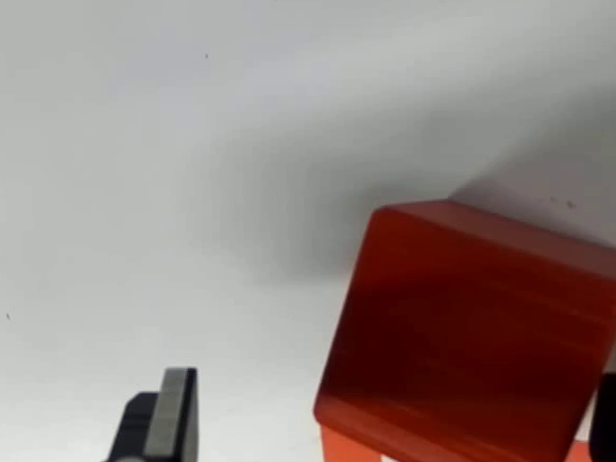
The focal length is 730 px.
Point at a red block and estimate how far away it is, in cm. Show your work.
Position in the image: (490, 300)
Edge pixels: (349, 293), (591, 393)
Apparent size = √((591 - 349)² + (393 - 293)²) = 262 px
Actual size ≈ 5.2 cm
Distance from the camera = focal length × actual size / apparent size = 730 × 5.2 / 262 = 14.5 cm
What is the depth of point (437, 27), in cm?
18.3
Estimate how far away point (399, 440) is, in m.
0.156
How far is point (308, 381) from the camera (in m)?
0.215
